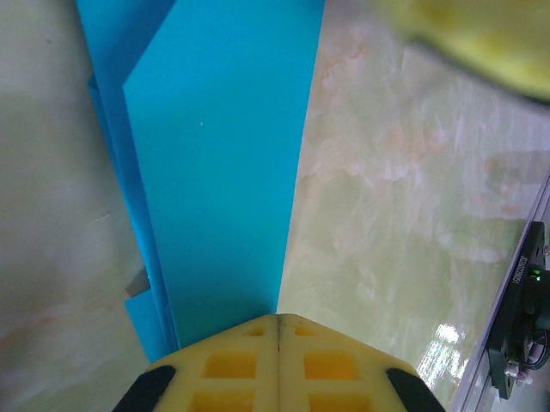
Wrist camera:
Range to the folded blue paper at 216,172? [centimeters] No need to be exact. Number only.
7

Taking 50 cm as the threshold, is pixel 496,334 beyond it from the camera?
no

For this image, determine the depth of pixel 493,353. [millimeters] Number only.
270

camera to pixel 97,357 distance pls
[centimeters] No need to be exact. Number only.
7

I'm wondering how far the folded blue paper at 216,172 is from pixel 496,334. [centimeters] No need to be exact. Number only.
30

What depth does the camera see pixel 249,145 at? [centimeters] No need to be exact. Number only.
8

